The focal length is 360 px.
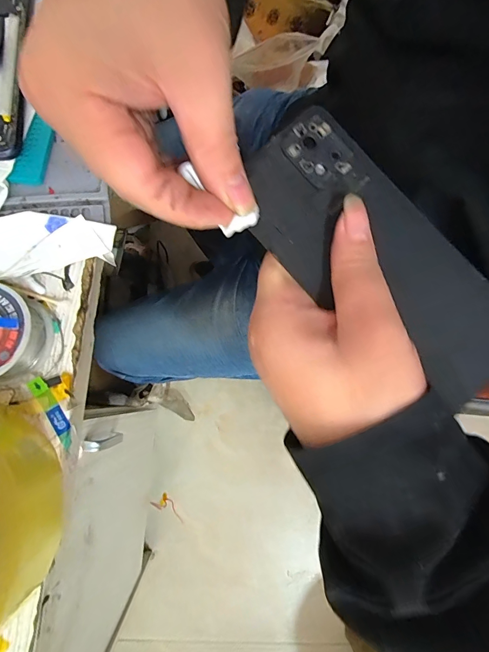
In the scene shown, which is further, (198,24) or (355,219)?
(355,219)

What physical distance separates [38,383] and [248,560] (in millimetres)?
871

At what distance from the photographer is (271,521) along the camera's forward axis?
0.892 m

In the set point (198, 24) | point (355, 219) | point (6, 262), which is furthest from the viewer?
point (6, 262)

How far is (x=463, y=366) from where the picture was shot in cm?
18.3

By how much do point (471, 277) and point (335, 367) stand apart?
94 mm

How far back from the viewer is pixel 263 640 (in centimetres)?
88.6

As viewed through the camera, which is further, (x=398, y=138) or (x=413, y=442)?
(x=398, y=138)

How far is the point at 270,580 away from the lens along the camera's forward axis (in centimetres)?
89.1

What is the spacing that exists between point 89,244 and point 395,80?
244mm

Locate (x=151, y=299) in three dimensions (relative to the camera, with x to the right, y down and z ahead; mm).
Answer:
(-139, -41, 514)

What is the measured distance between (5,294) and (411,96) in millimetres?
294

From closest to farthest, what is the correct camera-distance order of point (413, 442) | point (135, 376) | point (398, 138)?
1. point (413, 442)
2. point (398, 138)
3. point (135, 376)

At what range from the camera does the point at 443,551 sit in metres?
0.132

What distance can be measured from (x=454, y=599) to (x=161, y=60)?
20.7 cm

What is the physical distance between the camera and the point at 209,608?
88.8cm

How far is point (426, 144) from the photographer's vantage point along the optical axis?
245mm

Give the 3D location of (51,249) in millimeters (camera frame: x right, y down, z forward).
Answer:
(-120, -48, 212)

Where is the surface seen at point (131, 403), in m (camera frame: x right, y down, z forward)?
(-0.200, 0.132, 0.624)

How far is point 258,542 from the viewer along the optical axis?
0.893 metres

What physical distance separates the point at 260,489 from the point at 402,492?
842 mm

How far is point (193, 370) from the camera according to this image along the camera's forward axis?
50.9 cm
